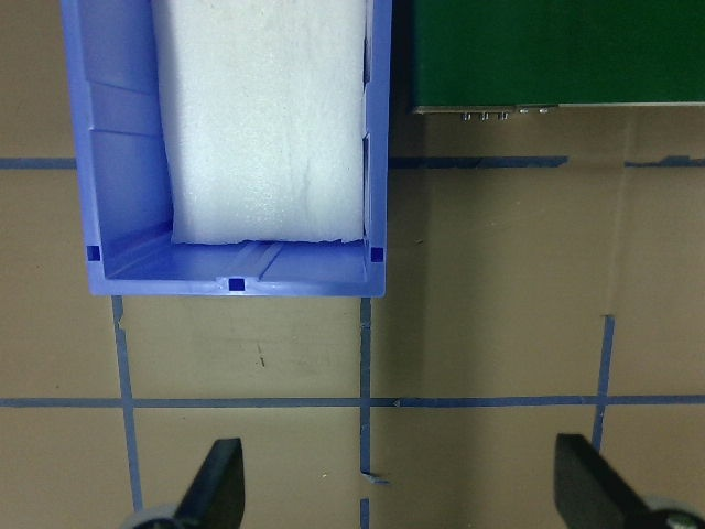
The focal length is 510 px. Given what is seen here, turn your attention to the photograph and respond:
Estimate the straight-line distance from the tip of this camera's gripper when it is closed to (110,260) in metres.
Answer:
0.271

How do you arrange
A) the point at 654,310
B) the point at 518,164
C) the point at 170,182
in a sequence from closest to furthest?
1. the point at 170,182
2. the point at 518,164
3. the point at 654,310

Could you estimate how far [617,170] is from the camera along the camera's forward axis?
470mm

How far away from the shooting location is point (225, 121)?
42.6 cm

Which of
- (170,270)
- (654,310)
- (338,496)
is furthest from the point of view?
(338,496)

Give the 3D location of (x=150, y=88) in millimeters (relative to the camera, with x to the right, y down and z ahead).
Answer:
(-164, -142, 409)

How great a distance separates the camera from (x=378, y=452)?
53.1cm

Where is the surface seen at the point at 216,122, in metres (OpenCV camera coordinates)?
(-0.116, -0.120, 0.426)

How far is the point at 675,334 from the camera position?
50.6cm

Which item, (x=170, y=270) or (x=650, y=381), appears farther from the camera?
(x=650, y=381)

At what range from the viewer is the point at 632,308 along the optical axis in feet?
1.638

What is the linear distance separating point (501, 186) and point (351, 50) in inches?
7.12

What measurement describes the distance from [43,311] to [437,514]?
1.484 ft

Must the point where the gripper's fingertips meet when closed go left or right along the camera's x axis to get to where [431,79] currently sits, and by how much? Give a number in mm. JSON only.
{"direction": "right", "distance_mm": 44}

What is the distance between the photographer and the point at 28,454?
0.528m

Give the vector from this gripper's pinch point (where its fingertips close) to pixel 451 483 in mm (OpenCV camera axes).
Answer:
(89, 172, 379)

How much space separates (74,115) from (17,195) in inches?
7.81

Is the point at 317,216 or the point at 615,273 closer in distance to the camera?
the point at 317,216

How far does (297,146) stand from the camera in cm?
43.1

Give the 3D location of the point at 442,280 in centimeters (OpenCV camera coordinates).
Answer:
(8.3, 1.3, 49.1)

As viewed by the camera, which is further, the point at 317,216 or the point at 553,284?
the point at 553,284

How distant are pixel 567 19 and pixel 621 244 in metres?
0.219

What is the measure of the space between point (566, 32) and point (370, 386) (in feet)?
1.158

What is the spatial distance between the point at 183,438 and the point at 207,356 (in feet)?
0.310

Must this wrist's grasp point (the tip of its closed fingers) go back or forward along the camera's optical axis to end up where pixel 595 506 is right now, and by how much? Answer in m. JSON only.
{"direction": "back", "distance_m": 0.040}

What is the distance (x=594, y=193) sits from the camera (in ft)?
1.556

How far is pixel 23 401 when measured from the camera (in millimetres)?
515
